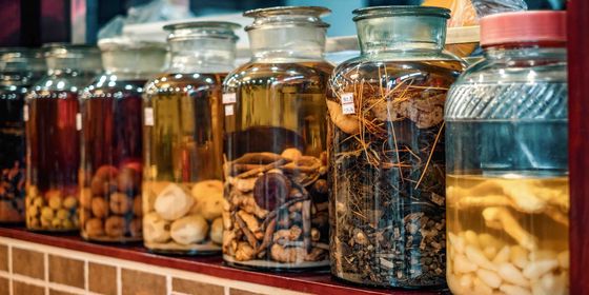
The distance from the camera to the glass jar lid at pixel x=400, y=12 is 1.95 metres.
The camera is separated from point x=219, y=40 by 2.37 metres.
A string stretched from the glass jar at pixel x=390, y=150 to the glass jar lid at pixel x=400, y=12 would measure 0.20 metres.
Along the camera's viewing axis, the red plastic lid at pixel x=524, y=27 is 1.77 metres out.
